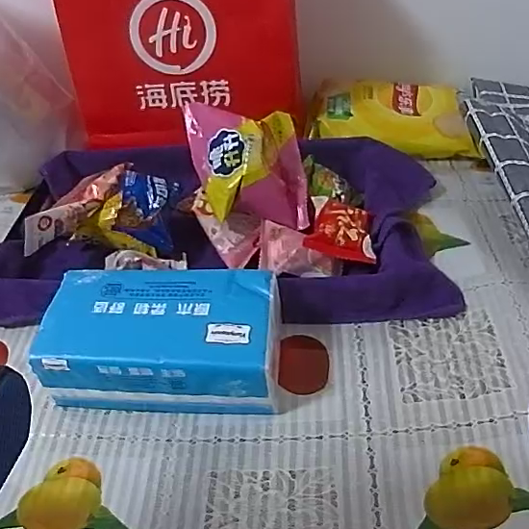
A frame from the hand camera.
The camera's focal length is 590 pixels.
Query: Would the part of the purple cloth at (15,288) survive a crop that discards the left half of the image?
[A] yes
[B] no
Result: B
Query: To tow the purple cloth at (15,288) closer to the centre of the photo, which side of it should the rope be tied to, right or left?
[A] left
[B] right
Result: B
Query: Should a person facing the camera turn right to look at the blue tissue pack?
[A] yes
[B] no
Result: A
